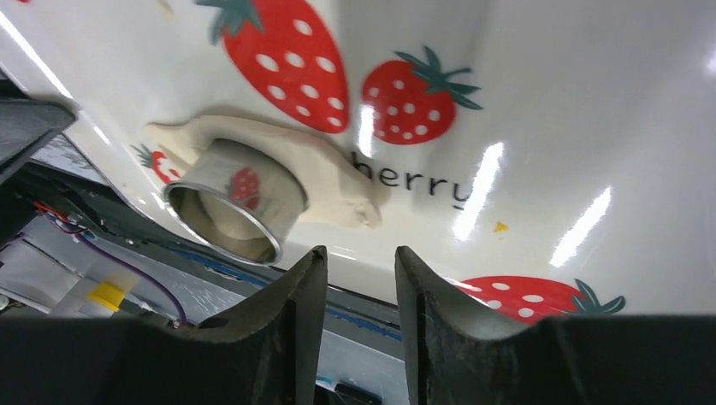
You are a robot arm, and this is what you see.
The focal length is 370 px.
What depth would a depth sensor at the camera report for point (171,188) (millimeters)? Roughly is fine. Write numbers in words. One hundred sixty-two millimetres
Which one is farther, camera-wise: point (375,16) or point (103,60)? Point (103,60)
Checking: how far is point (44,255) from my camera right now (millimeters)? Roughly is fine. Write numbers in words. Seven hundred eighty-nine millimetres
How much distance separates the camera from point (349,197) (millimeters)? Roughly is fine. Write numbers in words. One hundred sixty-eight millimetres
